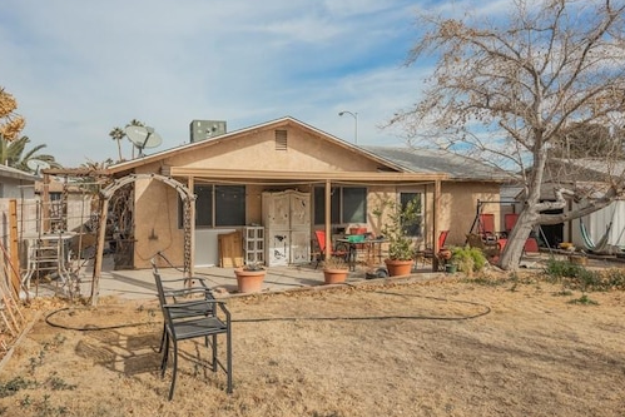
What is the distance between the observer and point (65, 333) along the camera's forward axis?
6.51m

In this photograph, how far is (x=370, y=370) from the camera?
5290mm

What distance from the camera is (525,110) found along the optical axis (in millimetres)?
11951

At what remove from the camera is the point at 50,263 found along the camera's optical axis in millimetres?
10741

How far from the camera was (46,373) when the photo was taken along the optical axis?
5032 mm

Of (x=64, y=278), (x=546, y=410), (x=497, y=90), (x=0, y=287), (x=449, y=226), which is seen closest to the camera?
(x=546, y=410)

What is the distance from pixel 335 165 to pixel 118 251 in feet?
23.7

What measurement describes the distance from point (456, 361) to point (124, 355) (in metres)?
4.13

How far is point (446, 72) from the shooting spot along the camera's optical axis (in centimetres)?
1207

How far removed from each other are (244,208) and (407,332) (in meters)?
7.16

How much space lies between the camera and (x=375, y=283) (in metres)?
10.4

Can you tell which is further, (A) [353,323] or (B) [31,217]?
(B) [31,217]

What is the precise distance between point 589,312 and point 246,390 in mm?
6479

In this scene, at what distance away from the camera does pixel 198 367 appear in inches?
210

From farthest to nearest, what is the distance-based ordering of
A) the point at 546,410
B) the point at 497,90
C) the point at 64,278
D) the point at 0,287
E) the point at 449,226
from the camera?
the point at 449,226, the point at 497,90, the point at 64,278, the point at 0,287, the point at 546,410

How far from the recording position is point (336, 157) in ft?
46.3

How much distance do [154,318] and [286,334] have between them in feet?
7.63

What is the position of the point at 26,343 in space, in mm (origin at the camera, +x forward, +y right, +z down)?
(5992, -3794, 1793)

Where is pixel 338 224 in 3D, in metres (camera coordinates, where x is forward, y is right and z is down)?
(13.97, 0.80, 0.49)

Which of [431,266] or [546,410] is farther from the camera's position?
[431,266]

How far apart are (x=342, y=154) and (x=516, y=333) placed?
8.52 meters

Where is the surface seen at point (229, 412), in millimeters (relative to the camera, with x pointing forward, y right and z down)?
(4201, -762, 1874)
